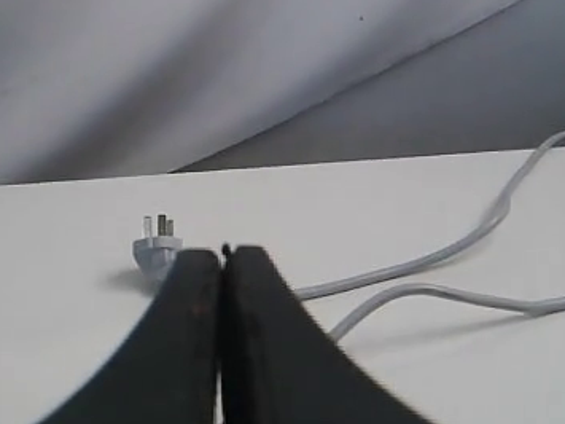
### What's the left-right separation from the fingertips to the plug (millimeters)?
41 to the left

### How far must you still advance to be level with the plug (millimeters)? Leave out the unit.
369

